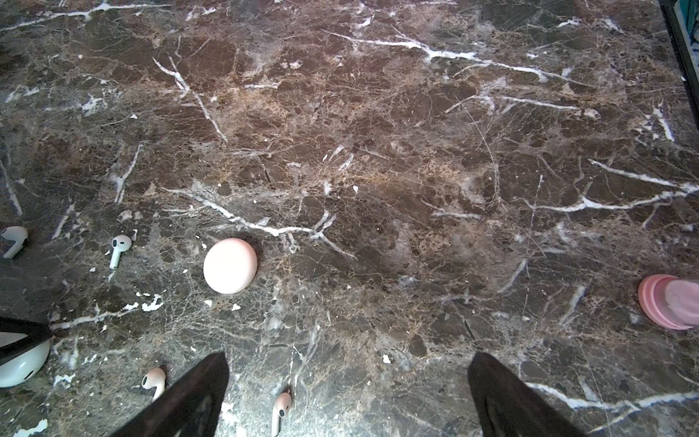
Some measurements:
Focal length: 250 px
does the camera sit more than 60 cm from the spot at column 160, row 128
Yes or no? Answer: No.
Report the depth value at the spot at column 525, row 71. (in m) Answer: Roughly 0.292 m.
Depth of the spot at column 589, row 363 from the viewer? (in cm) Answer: Roughly 21.1 cm.
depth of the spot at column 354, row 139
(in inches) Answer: Roughly 11.0 in.
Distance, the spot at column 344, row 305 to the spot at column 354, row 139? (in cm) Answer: Roughly 16.9 cm.
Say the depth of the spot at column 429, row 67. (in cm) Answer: Roughly 30.0 cm.
